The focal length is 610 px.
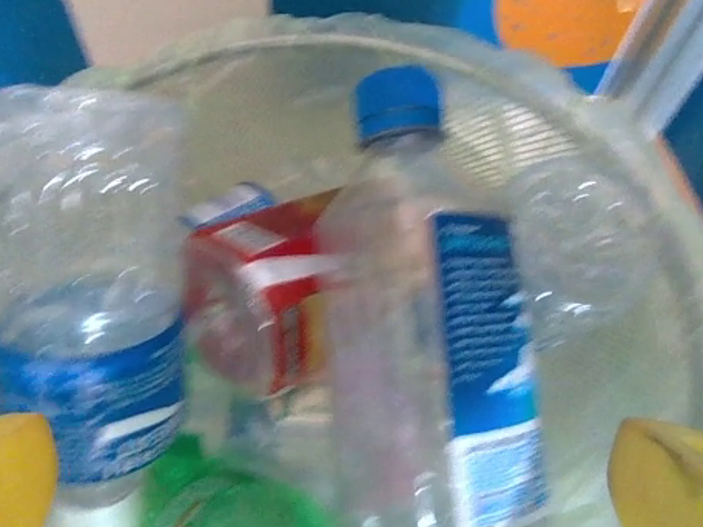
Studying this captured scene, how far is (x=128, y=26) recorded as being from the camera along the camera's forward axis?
37.3 centimetres

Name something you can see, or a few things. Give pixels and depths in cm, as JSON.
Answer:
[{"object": "upside-down blue-labelled bottle", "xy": [88, 324], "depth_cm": 17.5}]

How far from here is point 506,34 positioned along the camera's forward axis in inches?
16.26

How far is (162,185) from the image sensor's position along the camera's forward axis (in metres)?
0.186

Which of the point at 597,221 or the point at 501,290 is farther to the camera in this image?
the point at 597,221

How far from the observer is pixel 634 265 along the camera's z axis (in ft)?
0.760

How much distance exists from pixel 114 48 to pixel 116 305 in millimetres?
272

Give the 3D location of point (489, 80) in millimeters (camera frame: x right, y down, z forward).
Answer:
(59, -78, 257)

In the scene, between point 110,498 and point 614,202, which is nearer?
point 110,498

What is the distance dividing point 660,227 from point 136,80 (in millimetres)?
211

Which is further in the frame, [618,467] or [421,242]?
[421,242]

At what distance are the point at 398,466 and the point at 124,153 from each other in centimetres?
12.2

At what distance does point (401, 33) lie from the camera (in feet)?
0.879

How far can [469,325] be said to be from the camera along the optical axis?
17.3cm

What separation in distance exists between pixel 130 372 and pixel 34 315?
0.032m

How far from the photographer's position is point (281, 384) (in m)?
0.211

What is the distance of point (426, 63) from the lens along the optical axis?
26.6 cm

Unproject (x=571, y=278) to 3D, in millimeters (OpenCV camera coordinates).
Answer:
(84, 5, 237)
